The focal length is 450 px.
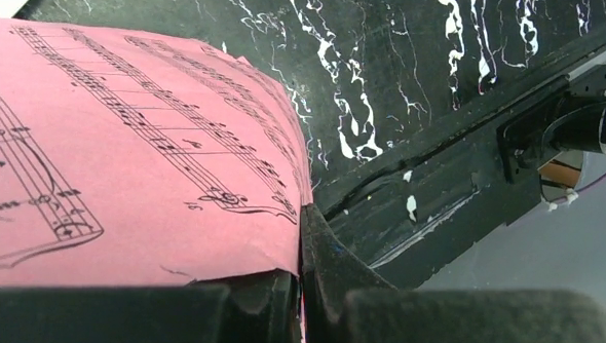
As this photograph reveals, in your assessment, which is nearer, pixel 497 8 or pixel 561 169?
pixel 497 8

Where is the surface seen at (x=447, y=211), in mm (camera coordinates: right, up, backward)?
(148, -40, -455)

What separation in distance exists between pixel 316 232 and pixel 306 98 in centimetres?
25.4

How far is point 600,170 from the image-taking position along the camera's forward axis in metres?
0.573

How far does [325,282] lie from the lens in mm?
80

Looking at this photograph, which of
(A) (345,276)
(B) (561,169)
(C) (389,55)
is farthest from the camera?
(B) (561,169)

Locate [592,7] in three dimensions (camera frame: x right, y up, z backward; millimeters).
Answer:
(342, 193, -510)

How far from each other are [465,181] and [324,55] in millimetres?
214

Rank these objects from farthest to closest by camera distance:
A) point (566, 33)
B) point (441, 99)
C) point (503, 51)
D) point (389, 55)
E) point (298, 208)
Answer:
point (566, 33), point (503, 51), point (441, 99), point (389, 55), point (298, 208)

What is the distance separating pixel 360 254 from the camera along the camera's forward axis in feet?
1.360

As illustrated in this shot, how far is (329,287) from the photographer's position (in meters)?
0.078

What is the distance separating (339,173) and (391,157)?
59mm

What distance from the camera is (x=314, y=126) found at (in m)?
0.363

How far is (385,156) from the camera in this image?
0.406 metres

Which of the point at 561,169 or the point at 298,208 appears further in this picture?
the point at 561,169

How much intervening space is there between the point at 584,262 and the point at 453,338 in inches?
27.23

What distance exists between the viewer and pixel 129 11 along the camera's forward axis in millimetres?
282

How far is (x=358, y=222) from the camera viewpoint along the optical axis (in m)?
0.407

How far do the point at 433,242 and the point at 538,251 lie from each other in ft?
0.604

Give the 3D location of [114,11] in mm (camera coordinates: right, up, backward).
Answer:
(-120, 102, -278)

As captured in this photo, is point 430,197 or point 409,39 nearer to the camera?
point 409,39

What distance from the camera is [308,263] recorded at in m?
0.091

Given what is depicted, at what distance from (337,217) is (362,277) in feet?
1.022
